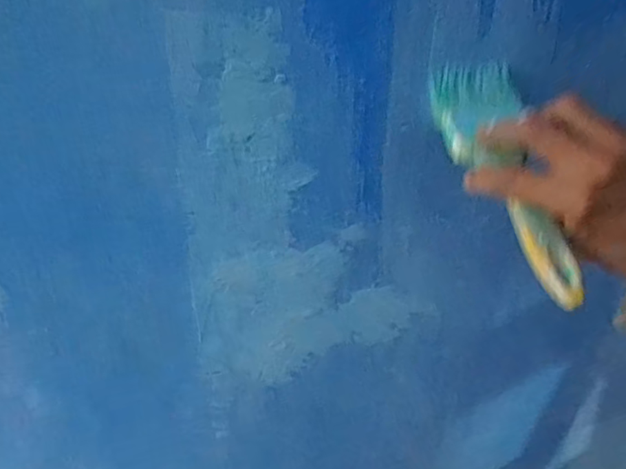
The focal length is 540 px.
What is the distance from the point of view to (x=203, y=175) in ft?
1.364

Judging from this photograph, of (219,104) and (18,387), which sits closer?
(219,104)

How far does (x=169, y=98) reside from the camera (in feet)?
1.260

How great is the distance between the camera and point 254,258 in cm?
46.3

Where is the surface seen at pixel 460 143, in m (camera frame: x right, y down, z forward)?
(0.105, -0.065, 0.381)

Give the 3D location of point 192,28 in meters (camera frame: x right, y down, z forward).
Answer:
(-0.081, -0.139, 0.362)

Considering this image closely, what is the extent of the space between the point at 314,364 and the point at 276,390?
0.050 metres

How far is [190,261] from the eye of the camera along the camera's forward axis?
45.3cm

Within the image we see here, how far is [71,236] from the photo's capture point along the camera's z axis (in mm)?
424

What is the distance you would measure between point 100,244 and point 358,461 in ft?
1.347

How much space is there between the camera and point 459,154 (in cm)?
38.2

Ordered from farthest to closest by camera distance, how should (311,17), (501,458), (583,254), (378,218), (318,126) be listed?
(501,458), (378,218), (318,126), (311,17), (583,254)

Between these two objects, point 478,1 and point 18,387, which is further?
point 18,387

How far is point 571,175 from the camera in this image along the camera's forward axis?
319mm

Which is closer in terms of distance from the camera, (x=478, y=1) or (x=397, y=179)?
(x=478, y=1)

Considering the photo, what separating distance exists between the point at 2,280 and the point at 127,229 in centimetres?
10.6

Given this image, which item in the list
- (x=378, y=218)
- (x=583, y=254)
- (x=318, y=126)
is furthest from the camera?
(x=378, y=218)

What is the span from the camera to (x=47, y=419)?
1.650 ft

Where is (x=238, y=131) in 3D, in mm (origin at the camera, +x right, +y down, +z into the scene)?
(-56, -78, 405)

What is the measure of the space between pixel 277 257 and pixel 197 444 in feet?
0.805

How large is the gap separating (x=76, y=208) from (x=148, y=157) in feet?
0.236

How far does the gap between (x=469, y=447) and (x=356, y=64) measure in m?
0.509

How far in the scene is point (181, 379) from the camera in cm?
51.9
